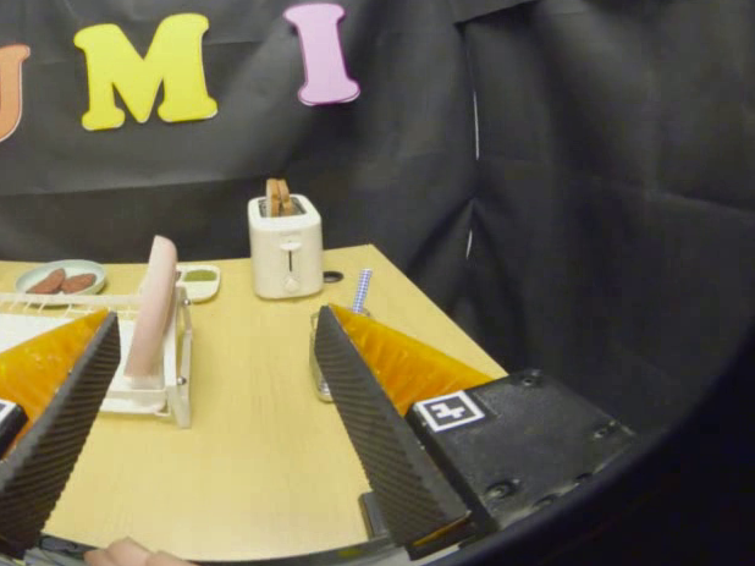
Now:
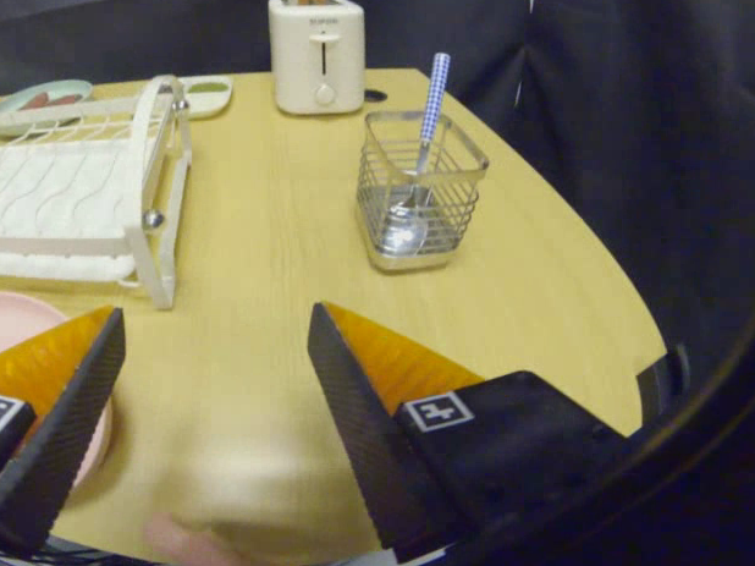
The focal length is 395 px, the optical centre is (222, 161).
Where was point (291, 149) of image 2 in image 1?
[267, 327]
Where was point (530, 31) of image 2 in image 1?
[476, 185]
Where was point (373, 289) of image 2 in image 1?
[322, 419]
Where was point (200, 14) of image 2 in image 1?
[192, 204]
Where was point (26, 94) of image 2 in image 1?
[46, 268]
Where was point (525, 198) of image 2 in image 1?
[445, 347]
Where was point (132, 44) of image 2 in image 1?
[134, 228]
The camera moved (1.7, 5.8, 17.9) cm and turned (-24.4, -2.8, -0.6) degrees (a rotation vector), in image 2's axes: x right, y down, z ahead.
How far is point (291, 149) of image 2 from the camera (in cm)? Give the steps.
In image 1: (267, 327)
Lens distortion: too large to triangulate
Depth ~ 47.2 cm
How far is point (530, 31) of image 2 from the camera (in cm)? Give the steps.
In image 1: (476, 185)
Lens distortion: too large to triangulate
Depth ~ 68.9 cm
